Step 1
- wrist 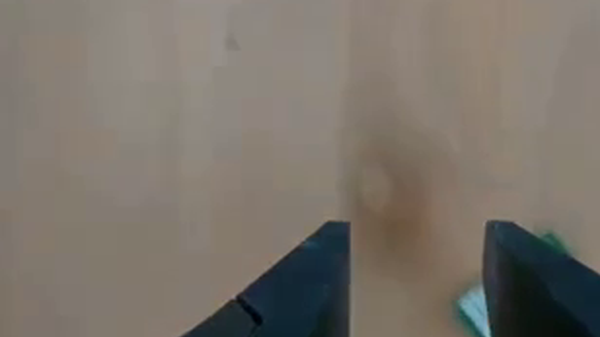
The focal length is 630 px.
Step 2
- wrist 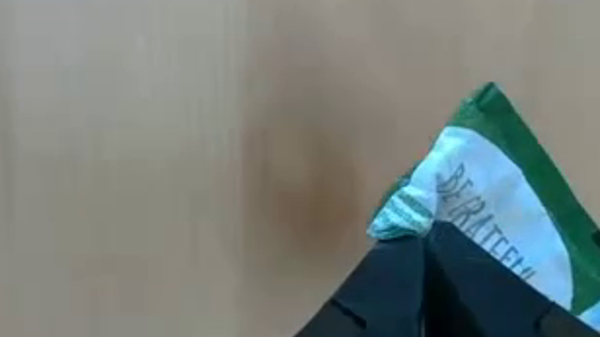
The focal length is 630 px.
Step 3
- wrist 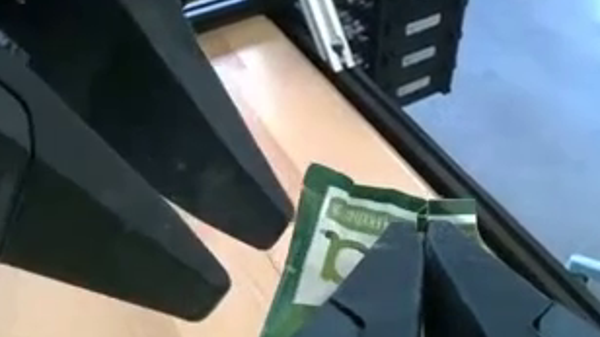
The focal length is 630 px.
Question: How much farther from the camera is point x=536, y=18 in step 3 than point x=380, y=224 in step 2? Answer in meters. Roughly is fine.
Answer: 1.51 m

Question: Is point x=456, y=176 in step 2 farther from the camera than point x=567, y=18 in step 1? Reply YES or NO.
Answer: NO

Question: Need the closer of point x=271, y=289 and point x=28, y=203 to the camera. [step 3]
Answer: Point x=28, y=203

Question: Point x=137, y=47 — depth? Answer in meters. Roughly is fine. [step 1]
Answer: 0.18 m

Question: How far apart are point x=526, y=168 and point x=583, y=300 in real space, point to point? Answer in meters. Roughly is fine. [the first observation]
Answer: 0.12 m

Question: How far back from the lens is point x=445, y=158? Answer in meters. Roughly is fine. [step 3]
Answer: 0.42 m

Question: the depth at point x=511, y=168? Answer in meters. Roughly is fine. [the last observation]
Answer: 1.27 m

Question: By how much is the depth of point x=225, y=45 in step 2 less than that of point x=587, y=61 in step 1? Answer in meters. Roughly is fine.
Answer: 0.06 m

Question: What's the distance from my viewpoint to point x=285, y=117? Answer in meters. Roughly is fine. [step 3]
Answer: 0.46 m

